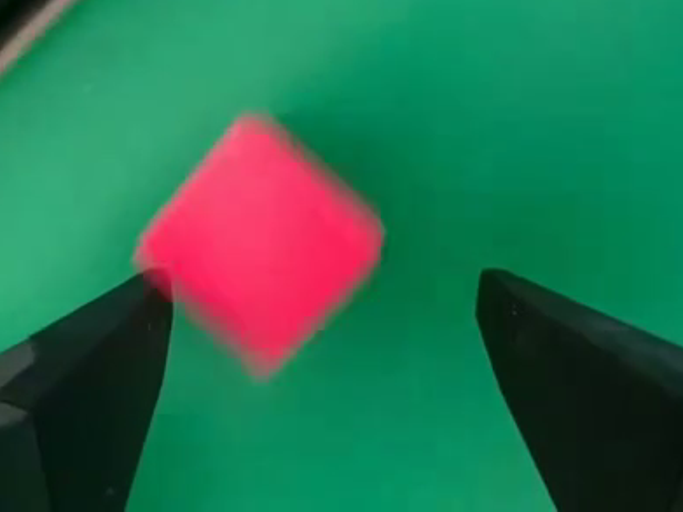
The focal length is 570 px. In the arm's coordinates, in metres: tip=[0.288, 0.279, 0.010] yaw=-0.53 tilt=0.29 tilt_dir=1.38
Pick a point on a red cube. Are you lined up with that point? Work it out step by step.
Red cube: at (261, 242)
Where the gripper would land: (326, 302)
Gap right in the picture ≈ -0.011 m
Gap up in the picture ≈ 0.013 m
Picture right, in the arm's axes = (cos(yaw), sin(yaw)) = (cos(-0.53), sin(-0.53)) = (0.863, -0.506)
Picture up, in the arm's axes = (-sin(yaw), cos(yaw)) = (0.506, 0.863)
Move = gap right × picture right + gap up × picture up = -0.011 × (0.863, -0.506) + 0.013 × (0.506, 0.863) = (-0.003, 0.017) m
New position = tip + move = (0.288, 0.279) + (-0.003, 0.017) = (0.285, 0.296) m
Distance to move = √((-0.003)² + 0.017²) = 0.017 m
Lined up (within 0.02 m)? 0.017 < 0.02, so yes
